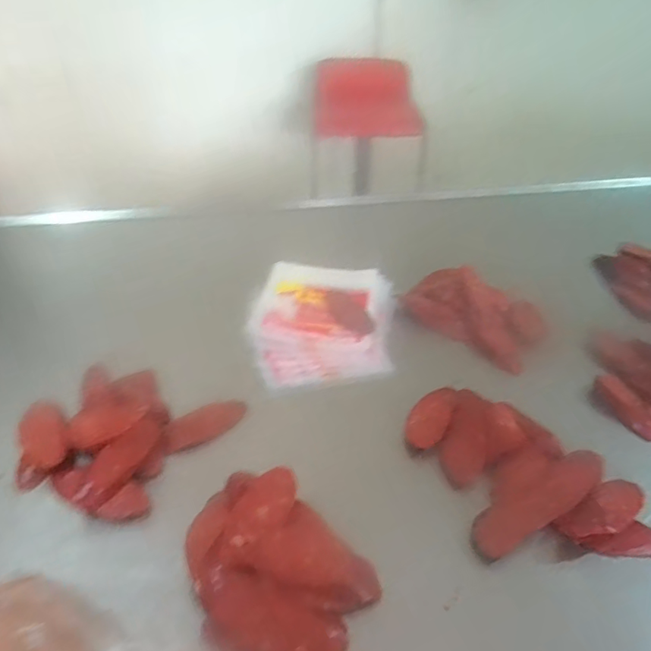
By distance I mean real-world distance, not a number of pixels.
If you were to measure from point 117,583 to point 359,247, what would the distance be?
0.83 m

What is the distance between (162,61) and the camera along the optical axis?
1.87 metres

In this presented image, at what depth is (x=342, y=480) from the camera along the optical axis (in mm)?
522

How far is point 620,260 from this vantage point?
0.83 m

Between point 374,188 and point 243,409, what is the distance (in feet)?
4.74

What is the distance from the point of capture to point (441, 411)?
546 millimetres

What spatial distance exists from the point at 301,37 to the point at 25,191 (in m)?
1.20

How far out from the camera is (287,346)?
62.9 centimetres

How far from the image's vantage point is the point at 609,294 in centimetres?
81.4

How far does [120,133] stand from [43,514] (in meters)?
1.90

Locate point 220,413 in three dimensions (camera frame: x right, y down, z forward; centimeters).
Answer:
(-11.1, 9.3, 53.2)

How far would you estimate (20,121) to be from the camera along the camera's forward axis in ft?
5.95

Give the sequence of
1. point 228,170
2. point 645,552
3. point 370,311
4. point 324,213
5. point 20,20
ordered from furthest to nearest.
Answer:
point 228,170 > point 20,20 > point 324,213 > point 370,311 > point 645,552

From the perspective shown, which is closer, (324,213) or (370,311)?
(370,311)

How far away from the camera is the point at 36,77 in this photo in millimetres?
1763

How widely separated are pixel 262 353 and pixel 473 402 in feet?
0.82

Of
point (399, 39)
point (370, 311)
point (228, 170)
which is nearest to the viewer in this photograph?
point (370, 311)

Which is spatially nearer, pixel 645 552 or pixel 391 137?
pixel 645 552

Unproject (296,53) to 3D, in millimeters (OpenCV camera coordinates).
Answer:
(-110, -1024, 1900)

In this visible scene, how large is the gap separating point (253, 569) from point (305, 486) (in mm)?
141

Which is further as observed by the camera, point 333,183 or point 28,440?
point 333,183

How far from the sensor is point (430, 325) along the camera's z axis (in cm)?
67.9

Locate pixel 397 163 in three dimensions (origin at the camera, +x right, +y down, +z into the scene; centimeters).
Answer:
(24.4, -55.2, 171.9)
